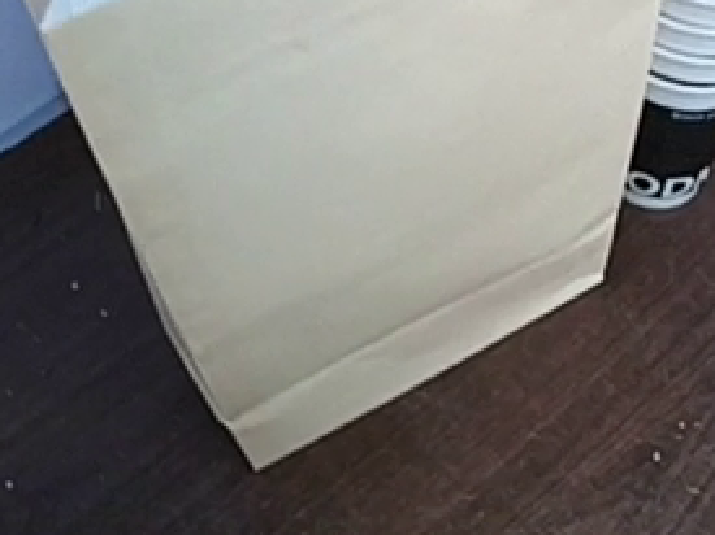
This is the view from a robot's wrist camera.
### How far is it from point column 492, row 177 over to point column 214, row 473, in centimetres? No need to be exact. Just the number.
20

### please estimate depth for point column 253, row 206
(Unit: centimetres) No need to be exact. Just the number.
28

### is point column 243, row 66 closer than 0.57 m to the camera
yes

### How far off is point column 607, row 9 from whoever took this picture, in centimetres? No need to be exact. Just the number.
29

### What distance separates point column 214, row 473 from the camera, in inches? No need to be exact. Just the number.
16

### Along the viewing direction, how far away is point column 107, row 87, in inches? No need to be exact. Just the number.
8

